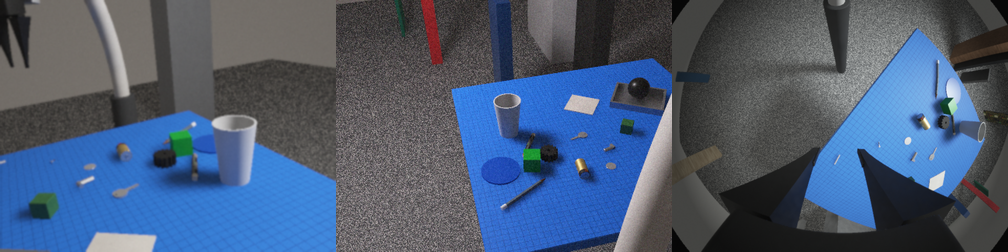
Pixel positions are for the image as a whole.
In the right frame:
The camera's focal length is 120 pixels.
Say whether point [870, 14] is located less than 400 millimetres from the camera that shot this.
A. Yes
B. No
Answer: B
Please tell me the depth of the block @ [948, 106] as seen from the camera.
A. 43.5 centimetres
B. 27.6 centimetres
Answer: B
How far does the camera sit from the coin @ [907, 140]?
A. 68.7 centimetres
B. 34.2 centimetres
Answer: B
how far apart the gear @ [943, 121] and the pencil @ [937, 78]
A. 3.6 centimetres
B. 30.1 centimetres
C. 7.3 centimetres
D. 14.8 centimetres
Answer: D
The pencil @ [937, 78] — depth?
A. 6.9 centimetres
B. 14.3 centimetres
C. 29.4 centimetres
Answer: C
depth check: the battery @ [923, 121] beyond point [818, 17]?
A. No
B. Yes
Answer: A
